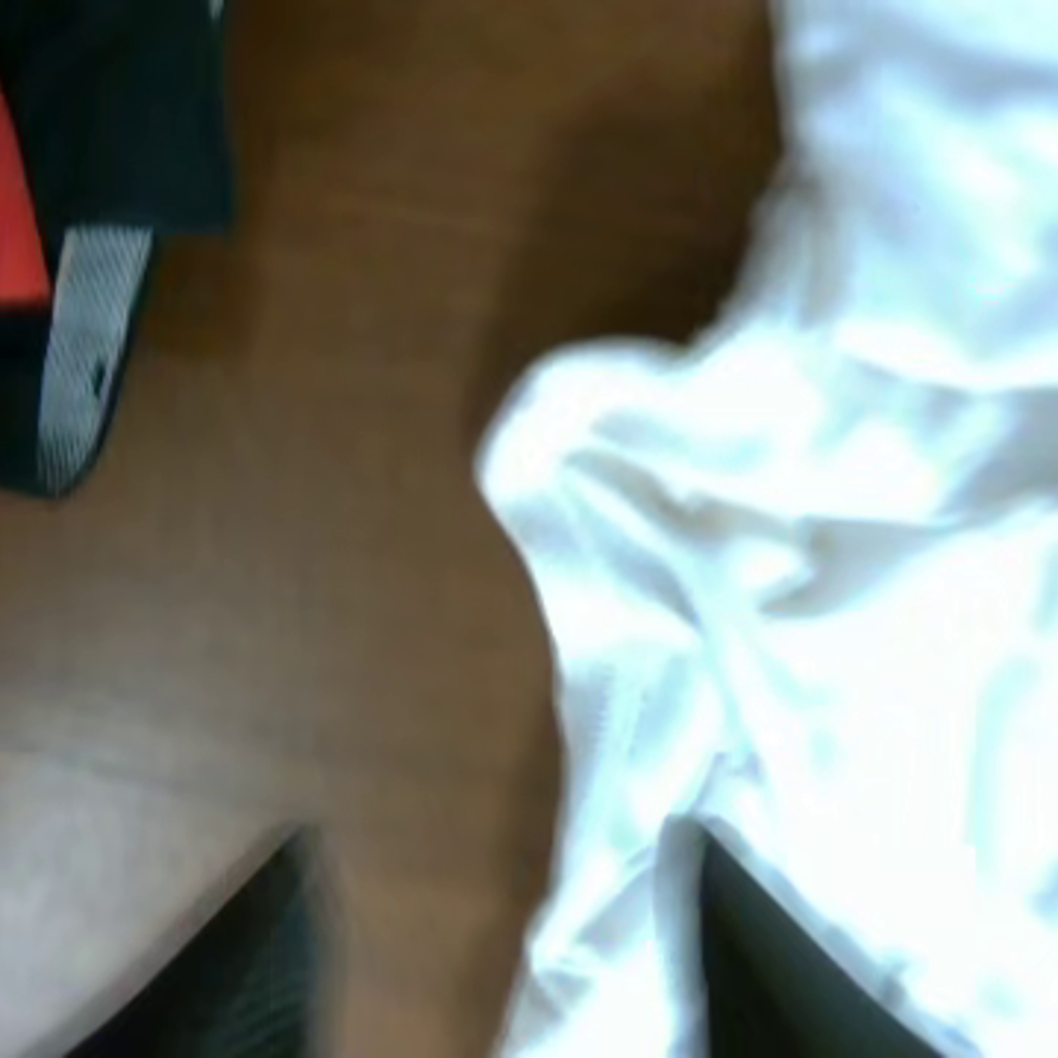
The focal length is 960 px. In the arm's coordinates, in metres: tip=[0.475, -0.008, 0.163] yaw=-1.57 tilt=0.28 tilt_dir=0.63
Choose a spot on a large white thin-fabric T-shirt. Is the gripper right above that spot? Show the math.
Large white thin-fabric T-shirt: pixel (980, 542)
Going straight down, the gripper lands at: (608, 521)
Offset right in the picture ≈ 0.094 m
Offset up in the picture ≈ -0.002 m
Picture right, in the arm's axes = (cos(yaw), sin(yaw)) = (cos(-1.57), sin(-1.57)) = (0.001, -1.000)
Picture up, in the arm's axes = (-sin(yaw), cos(yaw)) = (1.000, 0.001)
Move = offset right · picture right + offset up · picture up = 0.094 · (0.001, -1.000) + (-0.002) · (1.000, 0.001) = (-0.002, -0.094) m
Target = tip + move = (0.475, -0.008) + (-0.002, -0.094) = (0.473, -0.102) m
Distance to move = √((-0.002)² + (-0.094)²) = 0.094 m
Lined up (within 0.02 m)? 0.094 ≥ 0.02, so no
